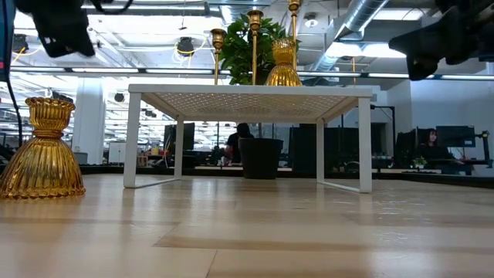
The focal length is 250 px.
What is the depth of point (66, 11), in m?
0.27
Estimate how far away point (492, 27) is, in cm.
32.1
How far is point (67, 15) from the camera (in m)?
0.28
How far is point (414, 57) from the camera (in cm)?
36.4
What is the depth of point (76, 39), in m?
0.37
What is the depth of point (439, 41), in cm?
33.8
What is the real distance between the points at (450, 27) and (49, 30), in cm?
53.7
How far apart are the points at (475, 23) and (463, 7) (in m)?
0.06
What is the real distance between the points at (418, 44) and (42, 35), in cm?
50.1
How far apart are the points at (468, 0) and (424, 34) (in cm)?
7.2
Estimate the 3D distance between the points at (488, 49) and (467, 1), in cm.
7.1
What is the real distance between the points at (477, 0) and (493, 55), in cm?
7.8
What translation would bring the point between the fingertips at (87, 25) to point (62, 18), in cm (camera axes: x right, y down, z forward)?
-2.8, -0.6, -0.1
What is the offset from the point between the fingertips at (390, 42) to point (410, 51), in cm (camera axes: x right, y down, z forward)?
2.7, 1.2, -0.1
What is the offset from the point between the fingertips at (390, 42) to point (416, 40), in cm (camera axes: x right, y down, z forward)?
2.7, 0.2, -1.4
